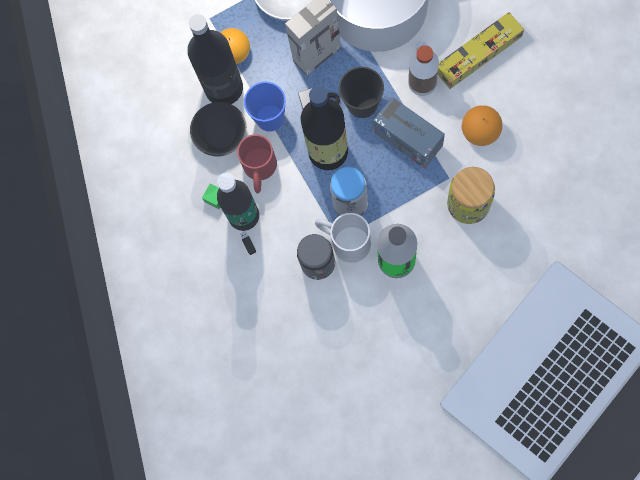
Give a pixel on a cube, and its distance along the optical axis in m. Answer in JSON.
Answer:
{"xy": [211, 196], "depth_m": 2.051}

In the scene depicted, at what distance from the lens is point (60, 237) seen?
1837mm

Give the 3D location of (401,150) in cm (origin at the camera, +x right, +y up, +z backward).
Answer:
(15.3, 16.9, -206.8)

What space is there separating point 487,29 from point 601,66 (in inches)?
9.03

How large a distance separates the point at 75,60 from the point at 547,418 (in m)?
1.13

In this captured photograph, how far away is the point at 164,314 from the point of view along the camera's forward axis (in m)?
2.04

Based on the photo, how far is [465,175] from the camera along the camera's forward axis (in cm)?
194.0

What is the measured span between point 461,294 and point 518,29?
1.699 ft

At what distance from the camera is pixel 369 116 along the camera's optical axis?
2.10 m

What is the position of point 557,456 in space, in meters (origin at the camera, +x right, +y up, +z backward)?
(0.416, -0.379, -1.924)

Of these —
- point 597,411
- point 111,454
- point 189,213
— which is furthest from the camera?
point 189,213

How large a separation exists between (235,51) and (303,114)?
0.887 ft

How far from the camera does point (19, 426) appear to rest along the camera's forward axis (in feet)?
9.49

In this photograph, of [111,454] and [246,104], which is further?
[246,104]

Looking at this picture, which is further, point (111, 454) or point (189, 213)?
point (189, 213)

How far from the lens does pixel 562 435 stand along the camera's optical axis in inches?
76.01

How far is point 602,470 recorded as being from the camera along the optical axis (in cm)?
181.1

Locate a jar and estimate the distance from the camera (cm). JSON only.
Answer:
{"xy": [316, 256], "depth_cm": 193.0}

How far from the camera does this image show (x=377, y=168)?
207.4 centimetres
